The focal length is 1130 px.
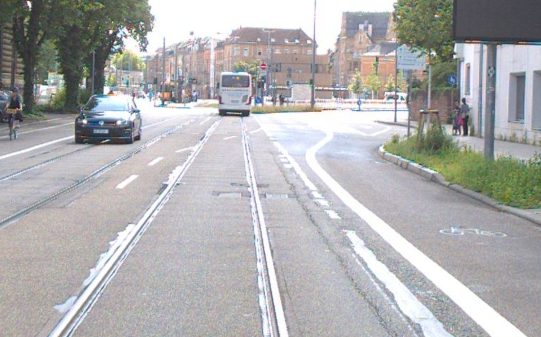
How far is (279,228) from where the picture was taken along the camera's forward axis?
1355 cm

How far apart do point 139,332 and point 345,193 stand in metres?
12.0

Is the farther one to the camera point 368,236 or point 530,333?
point 368,236

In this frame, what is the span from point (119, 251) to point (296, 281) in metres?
2.38

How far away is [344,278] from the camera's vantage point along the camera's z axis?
10048 millimetres

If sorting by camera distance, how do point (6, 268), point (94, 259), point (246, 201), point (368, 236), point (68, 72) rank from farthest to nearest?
point (68, 72) > point (246, 201) > point (368, 236) > point (94, 259) > point (6, 268)

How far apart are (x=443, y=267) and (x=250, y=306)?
287 centimetres

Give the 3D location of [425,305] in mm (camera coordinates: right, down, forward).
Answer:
(1160, 979, 8531)

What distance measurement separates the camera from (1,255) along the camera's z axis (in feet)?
34.7

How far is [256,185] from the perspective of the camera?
20.8m

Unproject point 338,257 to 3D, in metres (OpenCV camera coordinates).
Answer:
(0.67, 0.84, 11.20)

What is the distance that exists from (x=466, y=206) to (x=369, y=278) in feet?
26.3

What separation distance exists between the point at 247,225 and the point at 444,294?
195 inches

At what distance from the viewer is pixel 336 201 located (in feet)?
57.4

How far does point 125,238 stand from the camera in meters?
12.1

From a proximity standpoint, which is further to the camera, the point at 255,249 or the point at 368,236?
the point at 368,236

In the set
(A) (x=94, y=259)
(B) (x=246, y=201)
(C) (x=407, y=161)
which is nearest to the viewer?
(A) (x=94, y=259)

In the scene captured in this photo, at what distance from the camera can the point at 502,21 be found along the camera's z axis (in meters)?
24.6

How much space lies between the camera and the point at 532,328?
311 inches

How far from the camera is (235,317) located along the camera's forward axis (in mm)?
8062

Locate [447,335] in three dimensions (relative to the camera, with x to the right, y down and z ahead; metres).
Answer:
(1.16, 1.04, 7.46)

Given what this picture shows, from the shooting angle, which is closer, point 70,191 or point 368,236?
point 368,236

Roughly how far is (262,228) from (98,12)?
6072cm
